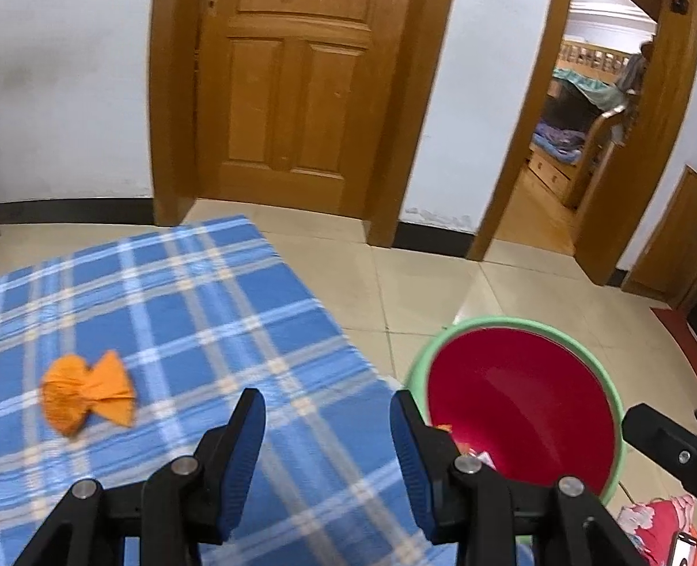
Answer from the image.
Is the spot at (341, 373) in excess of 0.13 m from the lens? Yep
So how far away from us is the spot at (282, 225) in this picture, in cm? Roughly 143.8 cm from the viewpoint.
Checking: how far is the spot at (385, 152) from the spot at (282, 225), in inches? roughly 20.2 in
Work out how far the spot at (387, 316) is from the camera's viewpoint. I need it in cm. About 112.7 cm.
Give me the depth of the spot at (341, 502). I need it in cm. Close to 17.0 cm.
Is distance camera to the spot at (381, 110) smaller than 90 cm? Nope
